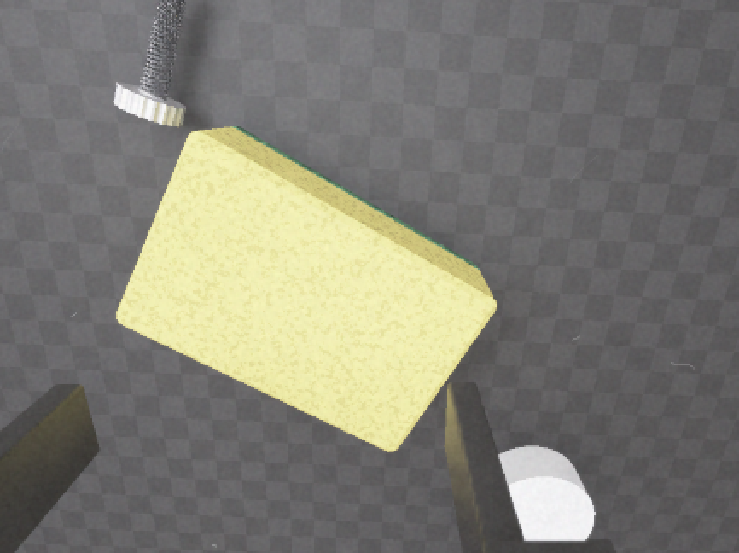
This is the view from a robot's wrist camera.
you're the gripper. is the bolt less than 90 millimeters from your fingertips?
No.
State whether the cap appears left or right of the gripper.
Right.
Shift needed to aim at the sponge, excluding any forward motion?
2 millimeters right; 17 millimeters up.
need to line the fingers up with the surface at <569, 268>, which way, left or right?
Right.
